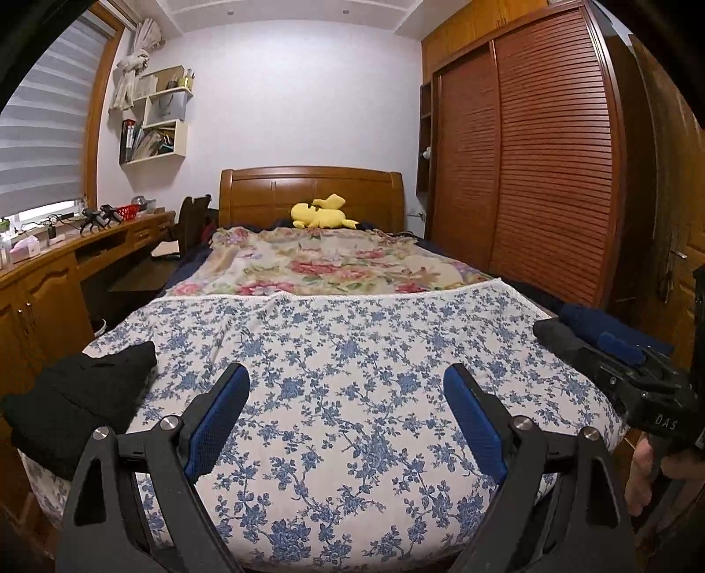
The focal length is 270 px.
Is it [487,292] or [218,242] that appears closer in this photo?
[487,292]

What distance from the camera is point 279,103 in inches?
66.03

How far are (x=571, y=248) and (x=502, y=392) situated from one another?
0.695 metres

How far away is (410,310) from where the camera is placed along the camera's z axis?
0.807 m

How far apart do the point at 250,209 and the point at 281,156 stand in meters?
0.478

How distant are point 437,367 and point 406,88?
229.2 cm

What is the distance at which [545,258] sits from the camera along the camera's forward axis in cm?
87.0

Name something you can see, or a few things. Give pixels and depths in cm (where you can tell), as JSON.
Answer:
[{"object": "blue-flowered bedspread", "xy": [353, 353], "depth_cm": 59.4}, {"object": "wooden headboard", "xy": [309, 190], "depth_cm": 189.9}, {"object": "black garment", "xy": [75, 397]}, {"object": "floral blanket", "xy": [331, 265], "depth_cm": 126.3}, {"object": "yellow plush toy", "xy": [322, 214], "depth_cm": 179.7}]

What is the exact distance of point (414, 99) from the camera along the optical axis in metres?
1.811

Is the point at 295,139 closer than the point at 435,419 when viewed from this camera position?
No

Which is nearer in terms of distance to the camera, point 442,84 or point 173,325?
point 173,325

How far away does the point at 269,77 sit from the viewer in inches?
61.73

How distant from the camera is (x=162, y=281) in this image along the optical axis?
3.735 ft

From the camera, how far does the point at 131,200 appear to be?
1616 mm

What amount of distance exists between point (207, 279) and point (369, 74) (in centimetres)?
203.4

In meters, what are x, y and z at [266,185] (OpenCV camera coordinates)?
(-0.581, -0.828, 1.845)

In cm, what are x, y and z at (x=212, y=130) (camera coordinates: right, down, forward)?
(-102.9, -129.1, 164.4)

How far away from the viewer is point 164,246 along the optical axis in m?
1.475
